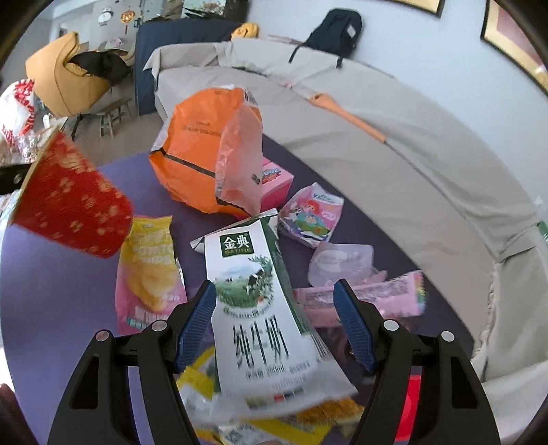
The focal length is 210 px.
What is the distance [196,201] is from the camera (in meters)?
0.187

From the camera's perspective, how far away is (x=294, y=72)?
0.957m

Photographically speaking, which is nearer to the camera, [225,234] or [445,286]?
[225,234]

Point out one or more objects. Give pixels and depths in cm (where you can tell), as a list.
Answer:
- yellow chips packet (147, 270): 15.9 cm
- orange plastic bag (195, 154): 18.3 cm
- pink box (274, 178): 23.2 cm
- red cup (411, 410)

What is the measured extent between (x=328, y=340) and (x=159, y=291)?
0.503 feet

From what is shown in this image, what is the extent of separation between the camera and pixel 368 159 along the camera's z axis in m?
0.534

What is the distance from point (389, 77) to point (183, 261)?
981 mm

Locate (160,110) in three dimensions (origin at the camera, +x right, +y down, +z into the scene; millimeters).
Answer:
(-887, -929, 1268)

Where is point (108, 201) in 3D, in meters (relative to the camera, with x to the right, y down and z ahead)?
(-0.101, -0.017, 0.099)

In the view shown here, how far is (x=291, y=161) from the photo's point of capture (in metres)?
0.365

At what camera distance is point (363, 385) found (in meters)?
0.144

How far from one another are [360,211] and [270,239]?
203 millimetres

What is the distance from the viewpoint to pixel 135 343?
62 mm

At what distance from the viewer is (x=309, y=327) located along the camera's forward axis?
0.372ft

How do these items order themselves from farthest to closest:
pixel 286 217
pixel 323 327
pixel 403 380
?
pixel 286 217, pixel 323 327, pixel 403 380

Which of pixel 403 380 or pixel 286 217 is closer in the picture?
pixel 403 380

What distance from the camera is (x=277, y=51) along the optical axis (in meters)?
0.979

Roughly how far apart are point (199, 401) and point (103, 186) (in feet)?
0.476
